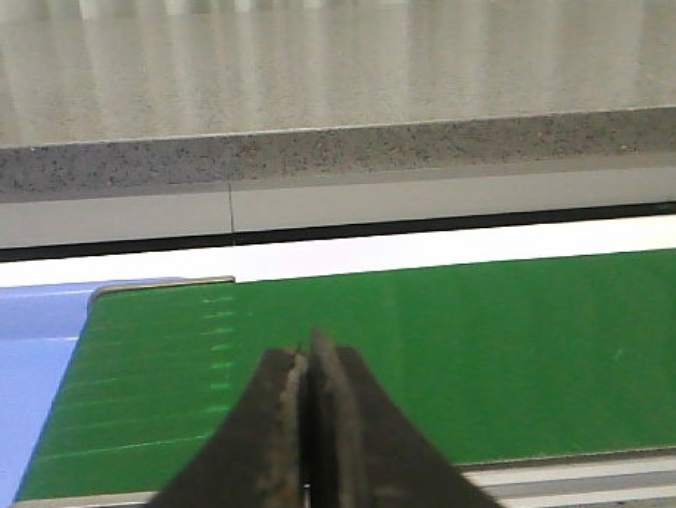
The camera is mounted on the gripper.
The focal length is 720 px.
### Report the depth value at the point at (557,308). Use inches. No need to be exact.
Roughly 14 in.

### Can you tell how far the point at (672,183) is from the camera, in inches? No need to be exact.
Close to 24 in.

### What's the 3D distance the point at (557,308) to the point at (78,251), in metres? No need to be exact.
Just about 0.40 m.

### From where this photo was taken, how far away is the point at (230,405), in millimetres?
The camera is 308 mm from the point at (230,405).

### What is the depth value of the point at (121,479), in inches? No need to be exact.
Around 11 in.

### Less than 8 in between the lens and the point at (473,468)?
no

